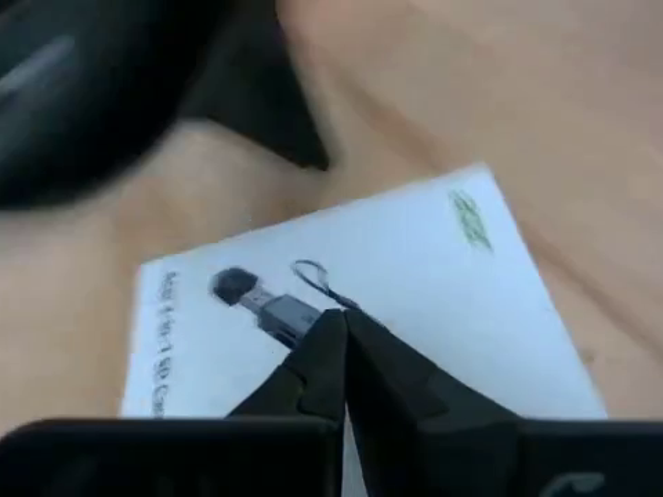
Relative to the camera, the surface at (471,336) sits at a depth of 11.2 centimeters.
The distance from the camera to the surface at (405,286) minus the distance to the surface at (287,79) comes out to -2.4 centimeters.
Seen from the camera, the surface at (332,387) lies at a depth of 6.8 centimeters.
